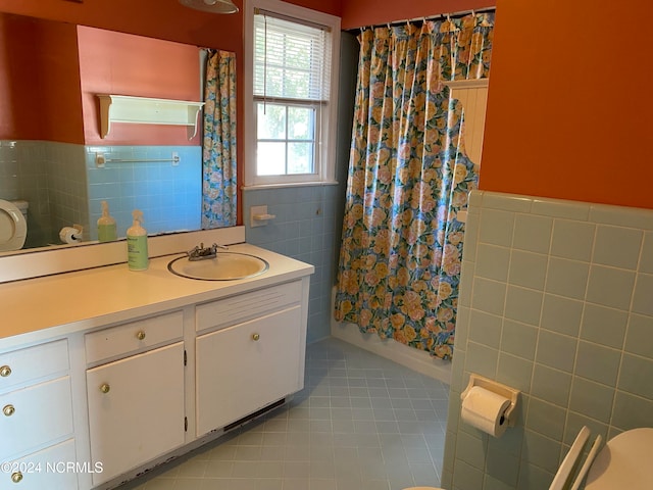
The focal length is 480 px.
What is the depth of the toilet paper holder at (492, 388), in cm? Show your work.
Edges: (467, 385), (517, 408)
True size ≈ 18.2 cm
Size in the image = √((517 − 467)² + (408 − 385)²) = 55 px
Depth = focal length × true size / size in the image = 480 × 18.2 / 55 = 158.8 cm
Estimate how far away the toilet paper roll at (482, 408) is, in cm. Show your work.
Edges: (461, 402), (506, 422)
True size ≈ 15.5 cm
Size in the image = √((506 − 461)² + (422 − 402)²) = 49 px
Depth = focal length × true size / size in the image = 480 × 15.5 / 49 = 151.8 cm
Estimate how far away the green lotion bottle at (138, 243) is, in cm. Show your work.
Edges: (134, 209), (139, 270)
True size ≈ 28.2 cm
Size in the image = √((139 − 134)² + (270 − 209)²) = 61 px
Depth = focal length × true size / size in the image = 480 × 28.2 / 61 = 221.9 cm
